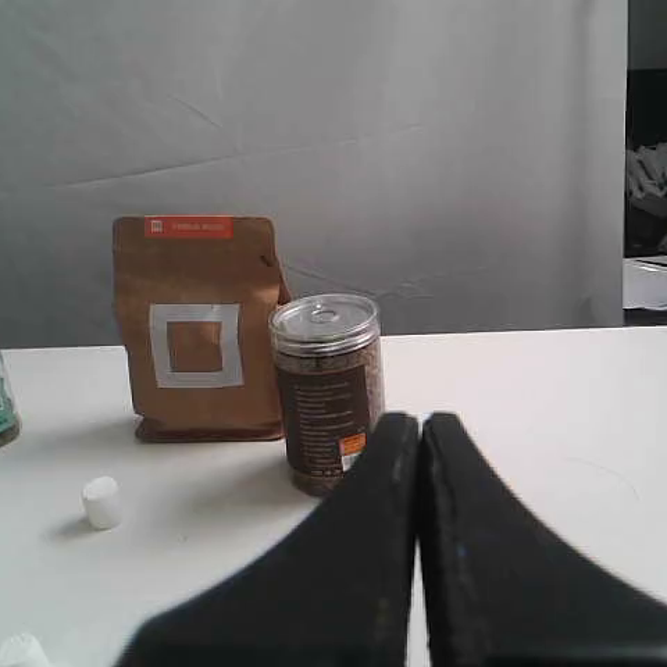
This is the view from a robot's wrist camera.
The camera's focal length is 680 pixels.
### Must the jaws be moved left so they line up with the tin can at <328, 389>?
Options: No | Yes
Yes

### What's the range from the camera to the tin can at <328, 389>?
Options: 20 cm | 30 cm | 45 cm | 14 cm
45 cm

